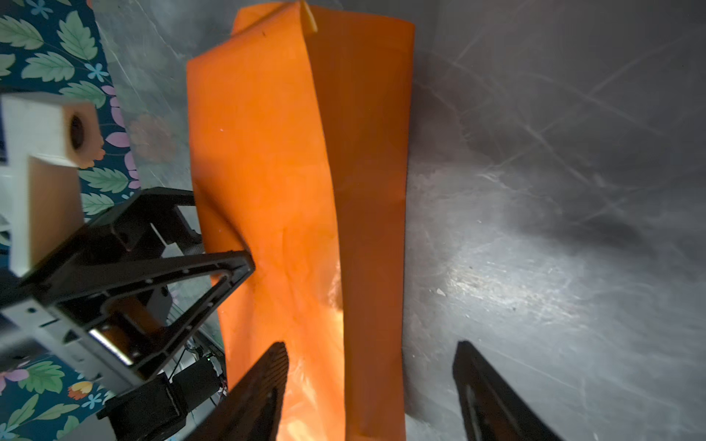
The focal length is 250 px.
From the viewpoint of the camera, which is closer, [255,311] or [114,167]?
[255,311]

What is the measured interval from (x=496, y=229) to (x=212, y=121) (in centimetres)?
16.4

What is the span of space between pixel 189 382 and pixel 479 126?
53.0 centimetres

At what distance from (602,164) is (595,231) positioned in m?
0.028

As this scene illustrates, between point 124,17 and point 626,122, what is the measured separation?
593mm

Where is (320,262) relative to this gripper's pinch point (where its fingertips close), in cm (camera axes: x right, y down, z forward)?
(-2.1, -2.9, 2.1)

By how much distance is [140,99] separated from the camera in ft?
1.346

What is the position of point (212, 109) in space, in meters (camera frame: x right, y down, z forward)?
(-0.084, -0.052, 0.132)

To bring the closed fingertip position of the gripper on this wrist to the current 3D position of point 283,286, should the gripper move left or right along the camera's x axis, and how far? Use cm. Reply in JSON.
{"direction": "left", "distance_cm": 4.7}

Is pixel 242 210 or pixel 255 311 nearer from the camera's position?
pixel 242 210

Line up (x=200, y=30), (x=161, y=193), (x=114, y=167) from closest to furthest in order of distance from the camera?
(x=161, y=193)
(x=200, y=30)
(x=114, y=167)

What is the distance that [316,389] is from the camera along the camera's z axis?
0.458ft

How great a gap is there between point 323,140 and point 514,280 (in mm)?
121

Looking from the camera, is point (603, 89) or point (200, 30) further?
point (200, 30)

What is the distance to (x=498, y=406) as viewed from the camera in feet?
0.203

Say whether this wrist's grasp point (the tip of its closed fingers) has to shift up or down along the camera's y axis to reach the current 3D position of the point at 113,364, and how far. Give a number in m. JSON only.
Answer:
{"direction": "down", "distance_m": 0.019}

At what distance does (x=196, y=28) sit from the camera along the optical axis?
0.859ft

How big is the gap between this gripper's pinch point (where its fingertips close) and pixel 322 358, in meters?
0.049

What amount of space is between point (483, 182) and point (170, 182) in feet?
1.601

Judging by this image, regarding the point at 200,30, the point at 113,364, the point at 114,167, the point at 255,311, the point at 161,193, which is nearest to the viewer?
the point at 113,364

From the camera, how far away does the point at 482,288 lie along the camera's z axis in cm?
14.5

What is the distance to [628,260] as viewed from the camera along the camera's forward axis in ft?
0.348

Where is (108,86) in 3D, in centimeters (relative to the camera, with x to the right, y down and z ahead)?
(-55.7, -25.2, 52.7)

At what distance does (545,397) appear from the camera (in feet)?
0.455

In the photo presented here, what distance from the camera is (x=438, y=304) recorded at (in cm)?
16.5

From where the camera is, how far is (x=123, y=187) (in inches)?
22.21

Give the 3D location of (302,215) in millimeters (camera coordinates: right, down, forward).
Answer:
(-31, 1, 114)
